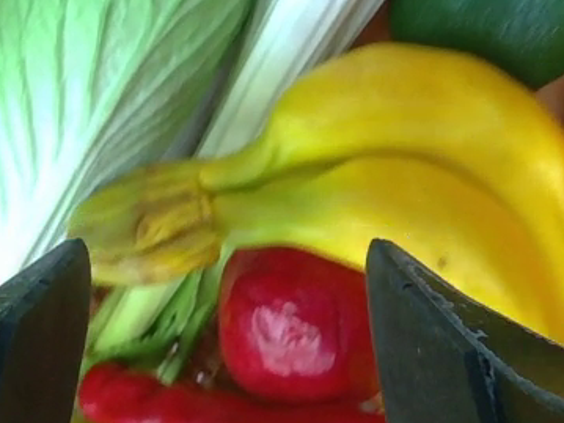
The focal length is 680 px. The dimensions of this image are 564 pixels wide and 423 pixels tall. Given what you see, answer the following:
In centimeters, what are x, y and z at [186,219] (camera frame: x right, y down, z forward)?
(-2.6, 0.2, 18.0)

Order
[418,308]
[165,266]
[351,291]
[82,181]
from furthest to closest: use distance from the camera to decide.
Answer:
[351,291]
[82,181]
[165,266]
[418,308]

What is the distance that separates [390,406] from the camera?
13.0 cm

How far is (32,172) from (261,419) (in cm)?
11.3

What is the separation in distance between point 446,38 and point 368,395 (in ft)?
0.391

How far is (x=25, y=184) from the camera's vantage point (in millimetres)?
193

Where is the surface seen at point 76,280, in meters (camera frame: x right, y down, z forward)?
(-0.040, 0.013, 0.130)

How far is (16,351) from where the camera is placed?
0.096 m

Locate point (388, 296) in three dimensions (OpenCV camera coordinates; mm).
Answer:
(20, 16, 130)

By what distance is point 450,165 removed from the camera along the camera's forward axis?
18.5 centimetres

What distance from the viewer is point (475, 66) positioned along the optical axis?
19.2cm

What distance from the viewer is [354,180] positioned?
0.584ft

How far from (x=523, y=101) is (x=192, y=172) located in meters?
0.095

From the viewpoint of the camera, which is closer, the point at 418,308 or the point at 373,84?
the point at 418,308

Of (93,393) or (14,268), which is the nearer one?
(14,268)

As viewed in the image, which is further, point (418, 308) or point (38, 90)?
point (38, 90)

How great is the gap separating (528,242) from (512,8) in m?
0.068

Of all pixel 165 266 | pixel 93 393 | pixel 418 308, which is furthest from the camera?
pixel 93 393

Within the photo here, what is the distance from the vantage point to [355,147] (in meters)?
0.183

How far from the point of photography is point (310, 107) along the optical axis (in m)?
0.185

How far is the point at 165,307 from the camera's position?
0.286 m

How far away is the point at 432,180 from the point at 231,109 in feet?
0.217
